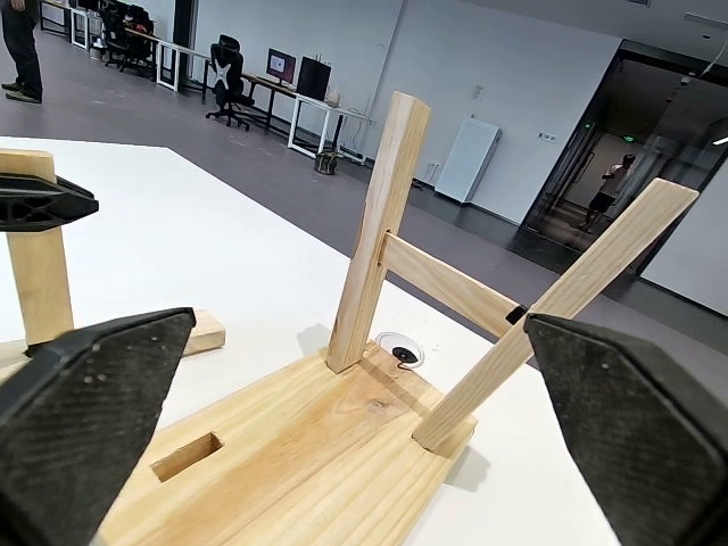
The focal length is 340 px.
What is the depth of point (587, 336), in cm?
7.3
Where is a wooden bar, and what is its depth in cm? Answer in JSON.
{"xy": [405, 127], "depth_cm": 23.1}
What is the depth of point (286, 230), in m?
0.580
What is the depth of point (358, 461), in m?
0.227
